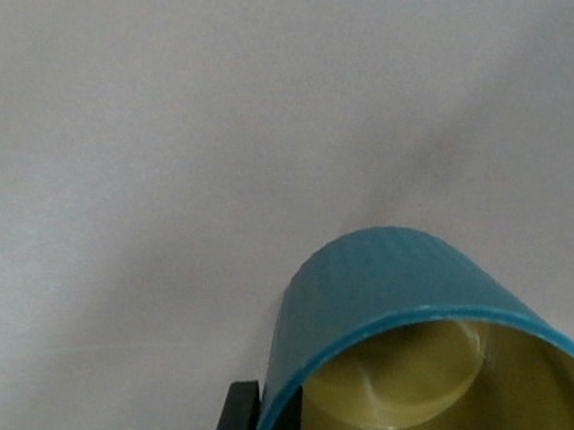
cup position in the image	<461, 389>
camera-to-spot at pixel <125, 106> distance	10 inches
the spot at pixel <11, 342> depth	11 inches
